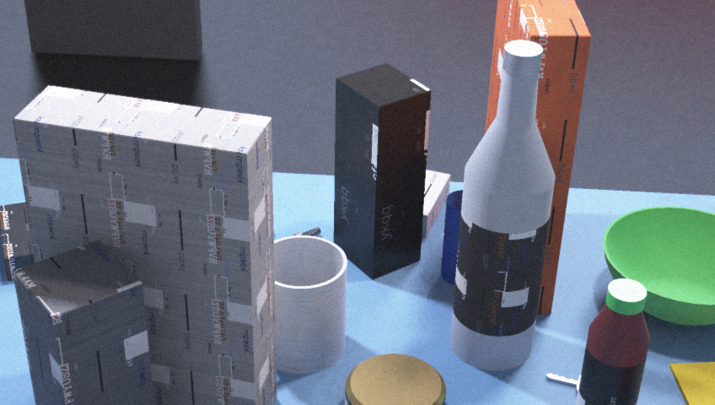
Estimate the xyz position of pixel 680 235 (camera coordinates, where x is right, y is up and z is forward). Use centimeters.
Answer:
(32.8, -3.4, 117.7)

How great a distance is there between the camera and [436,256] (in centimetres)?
119.1

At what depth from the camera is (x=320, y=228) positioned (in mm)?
1229

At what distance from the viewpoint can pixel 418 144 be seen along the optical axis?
1.10 m

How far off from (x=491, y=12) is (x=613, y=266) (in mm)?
2933

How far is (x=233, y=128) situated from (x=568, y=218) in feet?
1.74

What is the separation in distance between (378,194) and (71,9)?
102.87 inches

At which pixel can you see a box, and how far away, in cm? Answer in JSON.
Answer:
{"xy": [380, 168], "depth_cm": 108.6}

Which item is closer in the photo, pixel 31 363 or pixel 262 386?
pixel 31 363

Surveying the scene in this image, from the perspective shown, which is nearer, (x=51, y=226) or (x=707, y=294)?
(x=51, y=226)

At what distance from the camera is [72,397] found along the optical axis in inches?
33.29

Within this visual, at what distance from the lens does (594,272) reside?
117.4cm

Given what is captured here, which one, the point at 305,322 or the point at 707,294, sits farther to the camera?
the point at 707,294

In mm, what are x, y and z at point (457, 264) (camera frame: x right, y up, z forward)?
(88, -55, 1022)

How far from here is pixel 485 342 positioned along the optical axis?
3.372ft

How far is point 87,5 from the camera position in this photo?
3.48 m

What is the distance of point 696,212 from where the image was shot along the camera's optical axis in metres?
1.17

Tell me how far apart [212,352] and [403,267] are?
30.6cm
